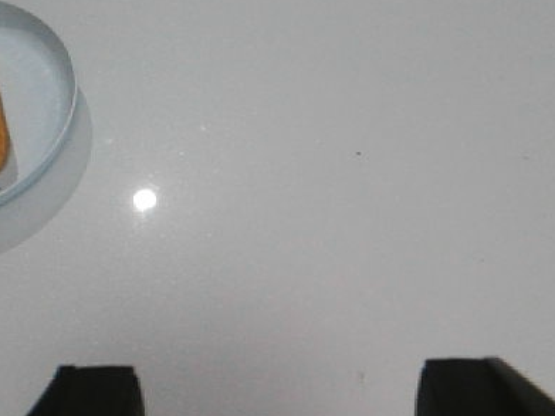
Looking through the camera, the spot at (100, 293) is about 408mm away.
The distance of the spot at (10, 54) from the spot at (41, 338) is about 218mm.
The real-world distance between the spot at (325, 318) and the spot at (300, 47) is approximately 209mm.
The spot at (277, 19) lies at roughly 522mm from the camera.
The picture puts the spot at (80, 84) at a depth of 487mm.
Measured from the camera, the spot at (300, 47) is 509mm away.
Judging by eye, the spot at (41, 338) is 393mm from the camera.
The spot at (277, 19) lies at a distance from the spot at (80, 84) of about 151mm.
